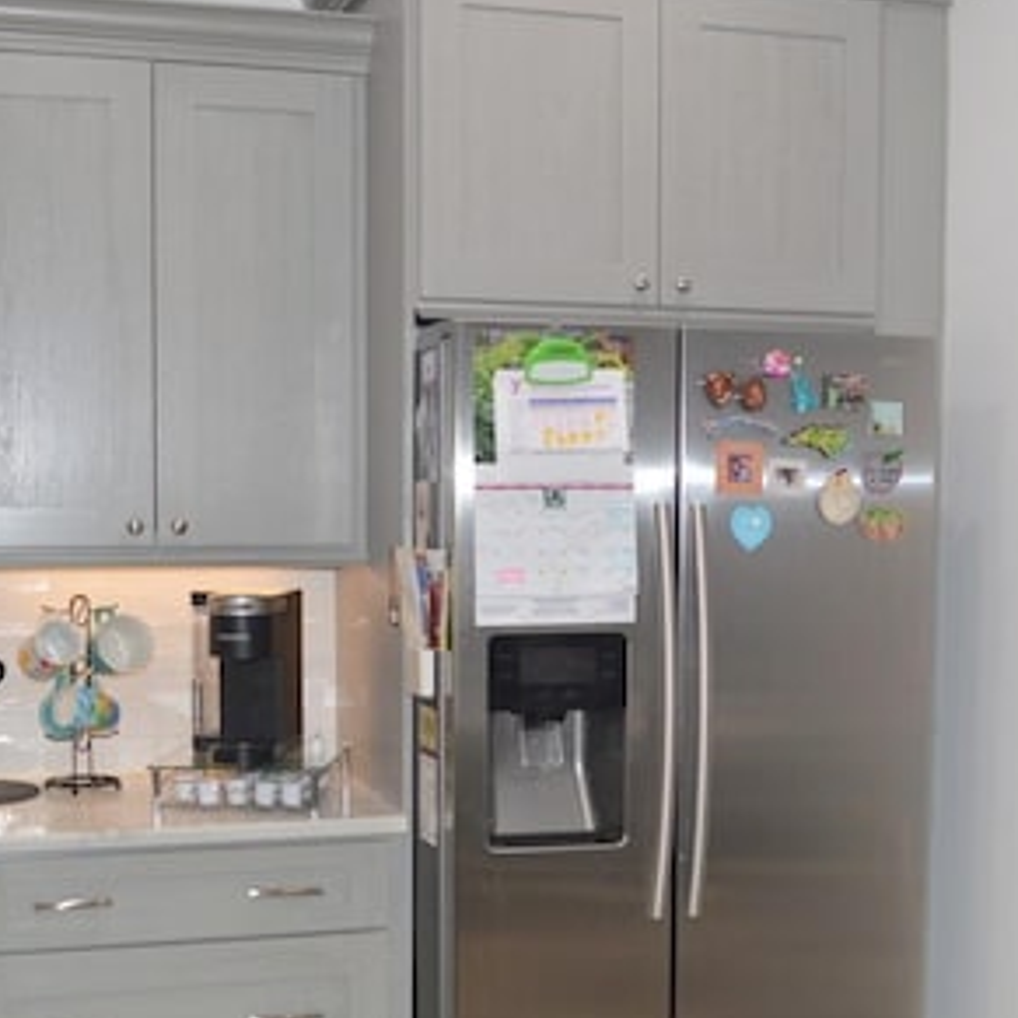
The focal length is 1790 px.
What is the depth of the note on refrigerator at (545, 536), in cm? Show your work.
Edges: (471, 542), (638, 542)
Actual span ≈ 28.2 cm
Span in pixels = 638 − 471 = 167 px
Depth = focal length × actual span / span in pixels = 1790 × 28.2 / 167 = 302.3 cm
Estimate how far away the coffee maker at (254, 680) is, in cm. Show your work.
Edges: (247, 593), (248, 770)
Actual span ≈ 34.9 cm
Span in pixels = √((248 − 247)² + (770 − 593)²) = 177 px
Depth = focal length × actual span / span in pixels = 1790 × 34.9 / 177 = 352.9 cm
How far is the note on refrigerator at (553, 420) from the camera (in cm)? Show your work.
Edges: (493, 414), (631, 414)
Actual span ≈ 23.2 cm
Span in pixels = 631 − 493 = 138 px
Depth = focal length × actual span / span in pixels = 1790 × 23.2 / 138 = 300.9 cm
